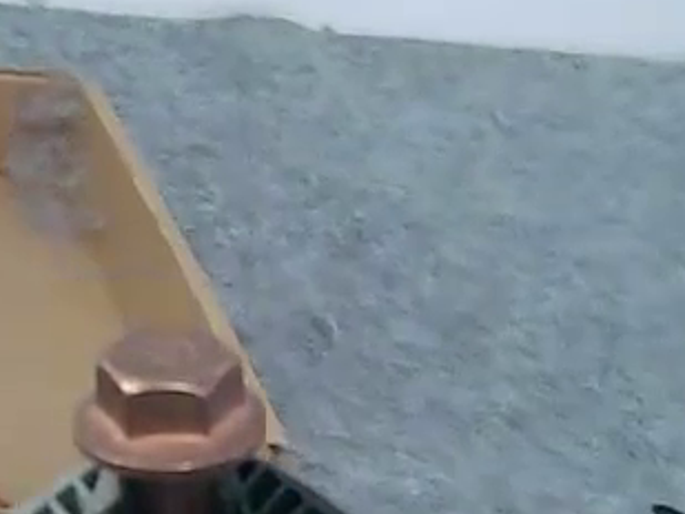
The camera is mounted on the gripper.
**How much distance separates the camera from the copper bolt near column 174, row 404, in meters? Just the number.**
0.104

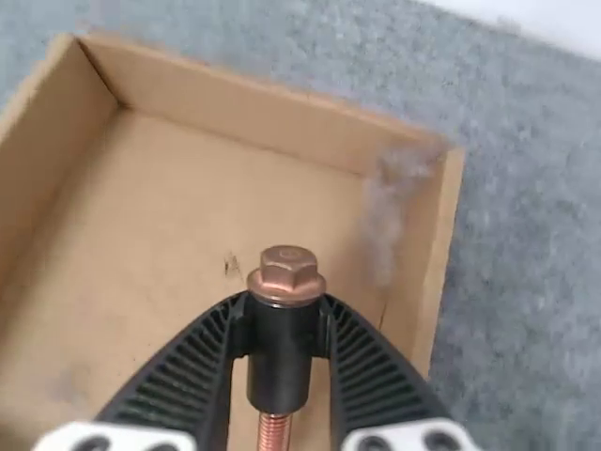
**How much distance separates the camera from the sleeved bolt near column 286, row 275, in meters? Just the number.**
0.107

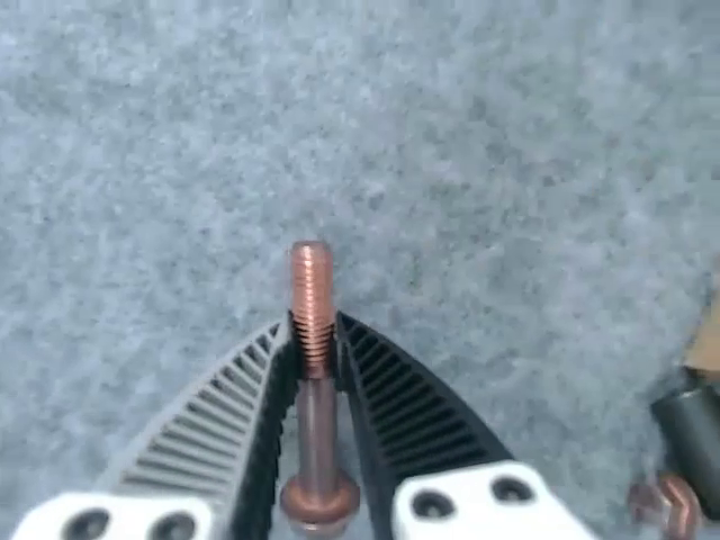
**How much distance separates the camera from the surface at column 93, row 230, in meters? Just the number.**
0.140

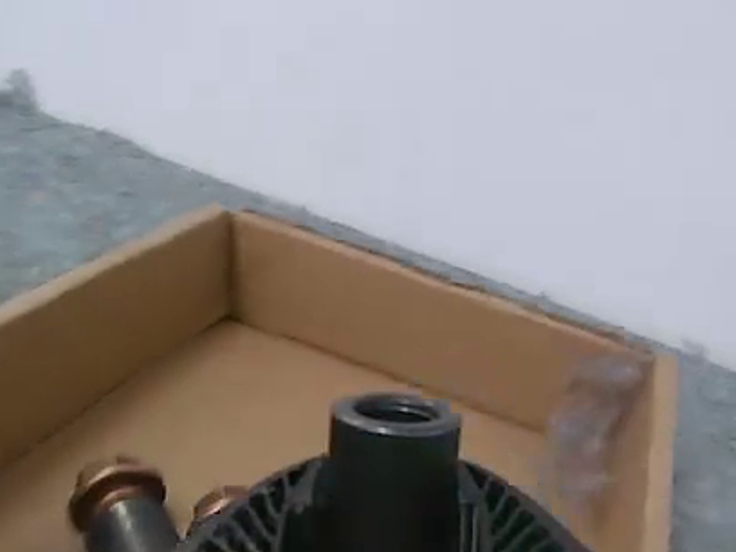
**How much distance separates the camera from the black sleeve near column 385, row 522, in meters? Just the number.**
0.107

